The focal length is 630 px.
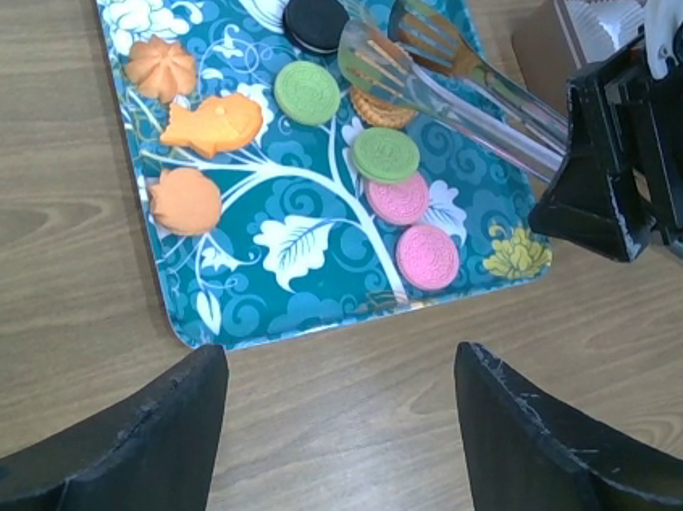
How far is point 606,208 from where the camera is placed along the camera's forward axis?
321 millimetres

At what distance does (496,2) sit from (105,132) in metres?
0.335

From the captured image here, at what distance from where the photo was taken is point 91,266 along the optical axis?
341 mm

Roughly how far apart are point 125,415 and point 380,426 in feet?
0.957

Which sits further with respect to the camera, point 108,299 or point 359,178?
point 359,178

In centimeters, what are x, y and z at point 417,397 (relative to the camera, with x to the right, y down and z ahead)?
(4.7, 8.8, 38.7)

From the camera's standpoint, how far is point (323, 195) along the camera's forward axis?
1.318 feet

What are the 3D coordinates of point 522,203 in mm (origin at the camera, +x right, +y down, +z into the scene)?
(130, -37, 455)

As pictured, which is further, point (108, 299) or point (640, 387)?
point (640, 387)

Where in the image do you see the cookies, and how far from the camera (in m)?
(398, 197), 0.413 m

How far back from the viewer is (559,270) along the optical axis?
0.460 m

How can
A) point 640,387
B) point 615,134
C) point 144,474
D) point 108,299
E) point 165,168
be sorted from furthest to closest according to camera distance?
point 640,387 → point 165,168 → point 108,299 → point 615,134 → point 144,474

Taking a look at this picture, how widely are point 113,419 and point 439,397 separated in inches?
12.54

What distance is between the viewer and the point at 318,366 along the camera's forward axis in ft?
1.214

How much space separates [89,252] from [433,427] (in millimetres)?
226

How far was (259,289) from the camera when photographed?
1.207 ft

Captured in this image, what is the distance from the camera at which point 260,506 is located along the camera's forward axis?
33.4 centimetres

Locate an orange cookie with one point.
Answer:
[381, 105]

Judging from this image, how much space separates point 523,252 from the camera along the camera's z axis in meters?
0.447
